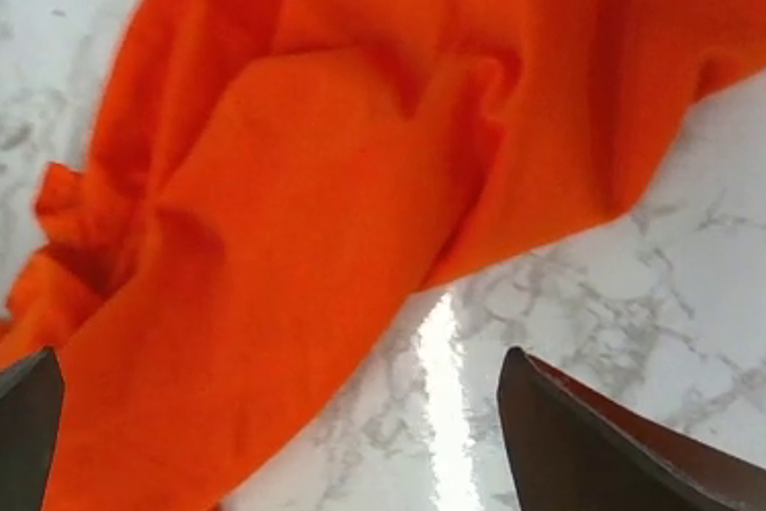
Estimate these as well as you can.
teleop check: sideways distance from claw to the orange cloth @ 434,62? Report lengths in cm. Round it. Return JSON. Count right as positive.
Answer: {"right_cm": 6}
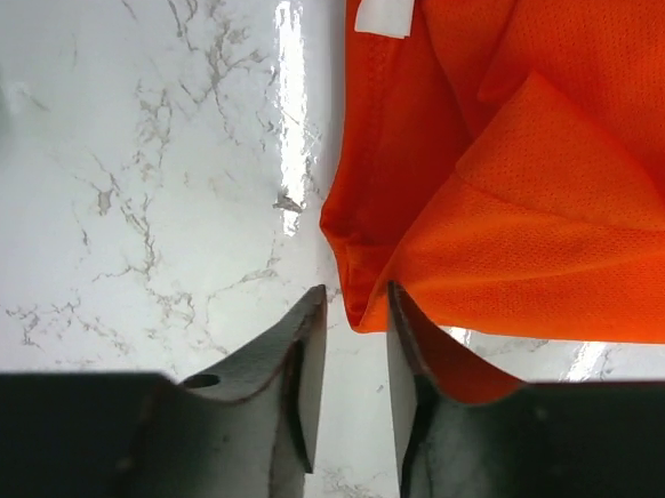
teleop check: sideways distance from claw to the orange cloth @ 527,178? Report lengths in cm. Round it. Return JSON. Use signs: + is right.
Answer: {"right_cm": 5}
